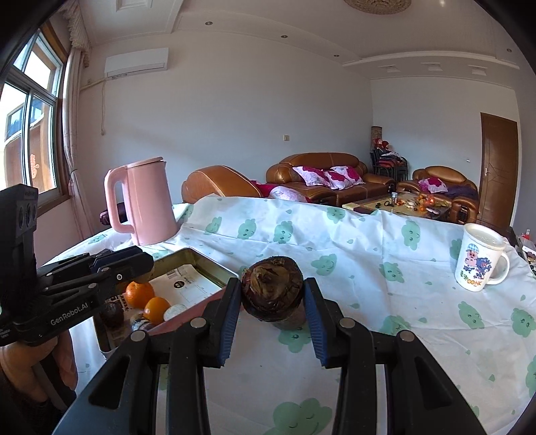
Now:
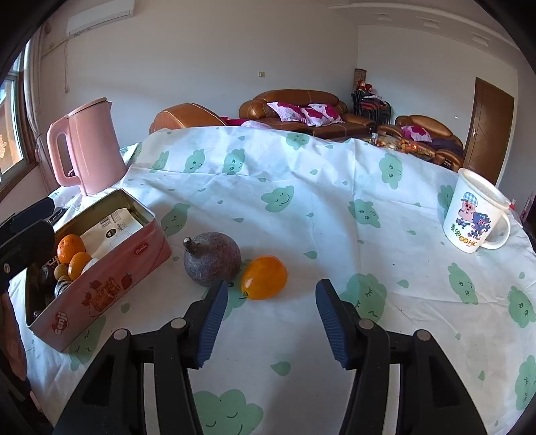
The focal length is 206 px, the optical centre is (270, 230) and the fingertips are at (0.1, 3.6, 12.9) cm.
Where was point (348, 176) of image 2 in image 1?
[377, 243]
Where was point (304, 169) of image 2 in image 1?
[342, 239]
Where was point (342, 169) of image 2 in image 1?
[373, 237]
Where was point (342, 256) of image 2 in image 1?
[378, 305]
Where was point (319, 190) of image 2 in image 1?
[355, 257]
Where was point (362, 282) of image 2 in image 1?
[394, 321]
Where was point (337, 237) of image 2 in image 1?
[373, 292]
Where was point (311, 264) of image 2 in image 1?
[356, 312]
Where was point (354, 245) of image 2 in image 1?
[386, 297]
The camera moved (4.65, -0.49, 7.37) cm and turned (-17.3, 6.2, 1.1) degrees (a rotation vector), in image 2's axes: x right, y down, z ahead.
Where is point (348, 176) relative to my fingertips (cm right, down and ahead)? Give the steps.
Same point in image 1: (377, 243)
Lens distortion: too large to triangulate
Estimated depth ~ 31.4 cm
Right of the camera ~ 12.7 cm
Down from the camera ~ -8.9 cm
From the fingertips = (right, down, depth) - fingertips = (12.7, -8.9, 31.4) - (0.1, 3.6, 12.9) = (12.6, -12.5, 18.5) cm
Is that point where the fingertips would close? no
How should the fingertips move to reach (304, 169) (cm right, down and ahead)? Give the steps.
Same point in image 1: (342, 239)
Lens distortion: too large to triangulate
Estimated depth ~ 33.7 cm
Right of the camera ~ 5.7 cm
Down from the camera ~ -10.4 cm
From the fingertips = (right, down, depth) - fingertips = (5.7, -10.4, 33.7) - (0.1, 3.6, 12.9) = (5.6, -14.0, 20.8) cm
Is that point where the fingertips would close? no
